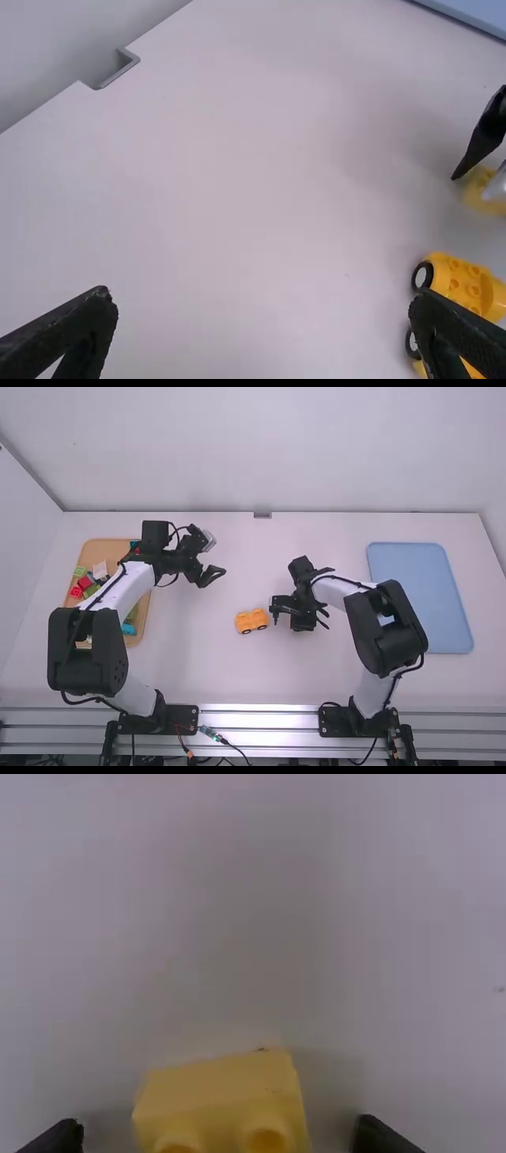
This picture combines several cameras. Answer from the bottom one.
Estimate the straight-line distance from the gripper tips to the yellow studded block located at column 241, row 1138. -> around 2.3cm
